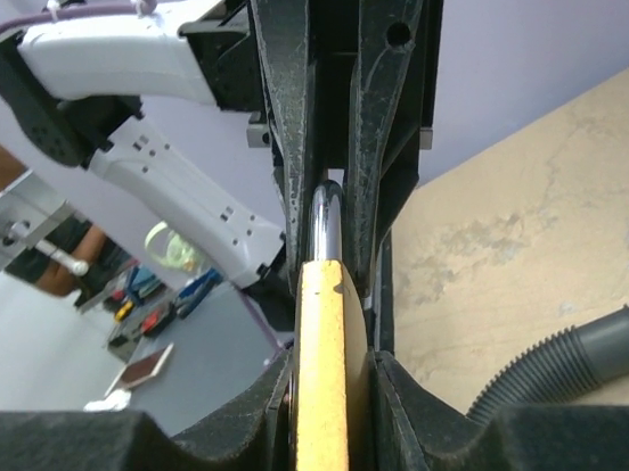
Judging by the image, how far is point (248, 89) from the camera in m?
0.30

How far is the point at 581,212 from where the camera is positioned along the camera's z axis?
496mm

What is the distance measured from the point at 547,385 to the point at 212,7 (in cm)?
34.9

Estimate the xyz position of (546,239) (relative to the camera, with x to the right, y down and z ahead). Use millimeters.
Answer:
(242, 4, 501)

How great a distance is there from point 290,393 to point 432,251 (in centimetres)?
54.6

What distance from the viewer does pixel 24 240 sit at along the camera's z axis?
129.9 cm

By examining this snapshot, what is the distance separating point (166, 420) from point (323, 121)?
0.70 meters

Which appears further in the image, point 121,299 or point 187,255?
point 121,299

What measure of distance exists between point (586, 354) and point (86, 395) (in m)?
3.00

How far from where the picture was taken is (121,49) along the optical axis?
0.35 meters

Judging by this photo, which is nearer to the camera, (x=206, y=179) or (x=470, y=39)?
(x=206, y=179)

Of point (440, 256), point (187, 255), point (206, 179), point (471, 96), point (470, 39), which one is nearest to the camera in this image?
point (206, 179)

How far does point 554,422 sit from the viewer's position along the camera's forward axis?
0.03m

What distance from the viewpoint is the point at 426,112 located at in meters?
0.20

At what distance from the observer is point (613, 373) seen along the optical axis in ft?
1.10

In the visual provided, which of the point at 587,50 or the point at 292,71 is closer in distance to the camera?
the point at 292,71

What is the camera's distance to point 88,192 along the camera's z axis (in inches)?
42.38

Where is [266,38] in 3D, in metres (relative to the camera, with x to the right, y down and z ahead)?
(-0.015, -0.063, 0.158)

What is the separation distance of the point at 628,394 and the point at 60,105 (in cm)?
50.2

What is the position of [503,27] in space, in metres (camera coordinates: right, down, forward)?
(0.249, -0.275, 0.638)

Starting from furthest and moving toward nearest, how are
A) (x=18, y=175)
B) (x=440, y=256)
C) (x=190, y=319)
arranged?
(x=18, y=175), (x=190, y=319), (x=440, y=256)

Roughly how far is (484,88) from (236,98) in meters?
0.48

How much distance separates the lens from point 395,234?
70.9 centimetres
